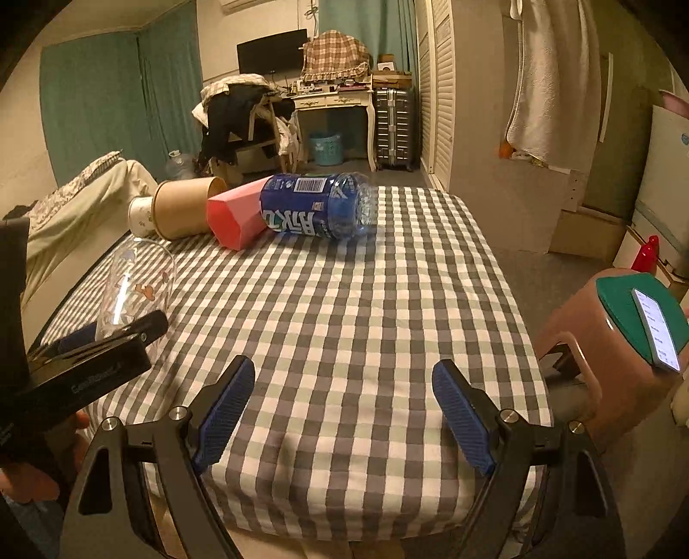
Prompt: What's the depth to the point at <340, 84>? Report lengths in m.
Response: Roughly 1.696 m from the viewpoint.

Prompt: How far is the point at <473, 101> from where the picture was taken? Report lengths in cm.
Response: About 73.7 cm.

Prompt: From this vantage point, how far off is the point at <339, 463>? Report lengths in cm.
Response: Maybe 11.7 cm.

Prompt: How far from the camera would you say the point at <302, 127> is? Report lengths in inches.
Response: Its depth is about 88.7 in.

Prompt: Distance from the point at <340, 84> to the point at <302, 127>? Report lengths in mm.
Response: They're about 675 mm apart.

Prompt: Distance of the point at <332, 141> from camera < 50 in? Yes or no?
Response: no

